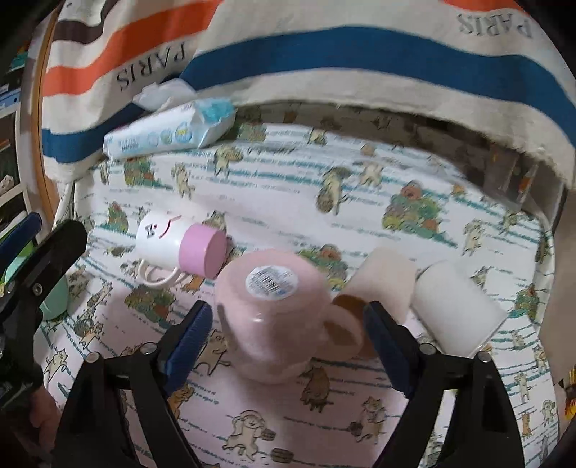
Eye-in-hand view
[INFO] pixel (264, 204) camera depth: 257 mm.
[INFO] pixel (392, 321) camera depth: 88 mm.
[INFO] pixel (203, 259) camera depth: 233 mm.
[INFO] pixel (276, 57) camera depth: 217 mm.
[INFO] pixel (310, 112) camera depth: 326 mm.
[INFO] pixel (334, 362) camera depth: 183 mm.
